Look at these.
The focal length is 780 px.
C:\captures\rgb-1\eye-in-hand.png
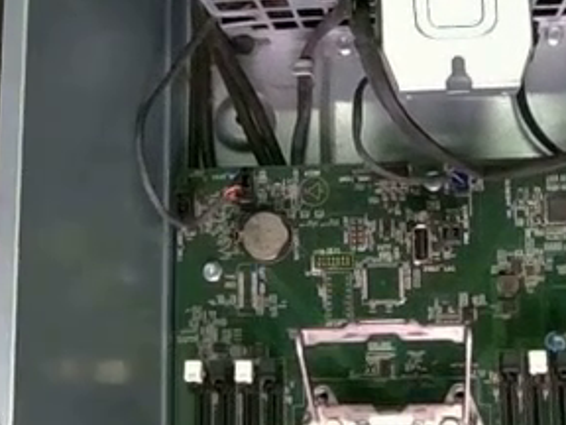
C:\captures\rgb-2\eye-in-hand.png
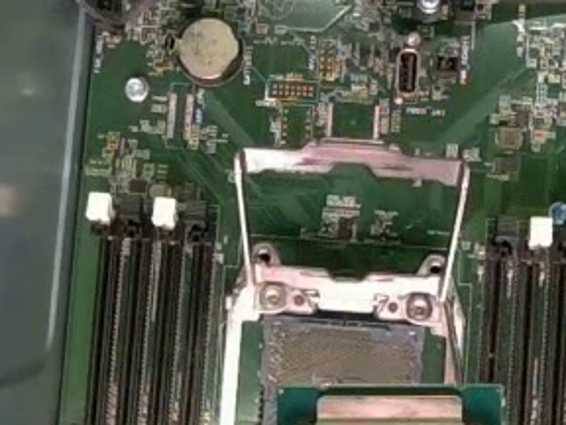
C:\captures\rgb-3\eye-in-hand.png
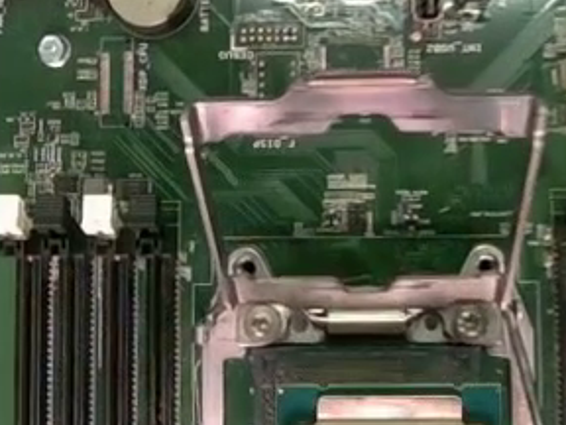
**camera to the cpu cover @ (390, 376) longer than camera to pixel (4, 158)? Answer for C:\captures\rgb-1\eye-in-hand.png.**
Yes

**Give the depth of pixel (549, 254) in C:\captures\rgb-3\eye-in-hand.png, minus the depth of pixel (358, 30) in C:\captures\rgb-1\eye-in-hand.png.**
-8.3 cm

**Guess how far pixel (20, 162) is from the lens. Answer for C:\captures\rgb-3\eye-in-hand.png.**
About 19.0 cm

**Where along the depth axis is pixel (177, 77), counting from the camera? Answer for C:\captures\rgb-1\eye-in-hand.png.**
About 34.5 cm

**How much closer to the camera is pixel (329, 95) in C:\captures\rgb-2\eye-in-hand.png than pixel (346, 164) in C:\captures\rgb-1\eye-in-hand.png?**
7.3 cm

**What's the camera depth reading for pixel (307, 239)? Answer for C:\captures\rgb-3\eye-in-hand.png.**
About 18.2 cm

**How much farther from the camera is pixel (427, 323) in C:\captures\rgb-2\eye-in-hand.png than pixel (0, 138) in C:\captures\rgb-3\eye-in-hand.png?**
5.1 cm

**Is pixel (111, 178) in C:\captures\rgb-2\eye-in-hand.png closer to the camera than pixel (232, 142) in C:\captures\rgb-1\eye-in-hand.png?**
Yes

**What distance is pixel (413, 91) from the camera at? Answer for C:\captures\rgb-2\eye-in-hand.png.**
About 24.3 cm

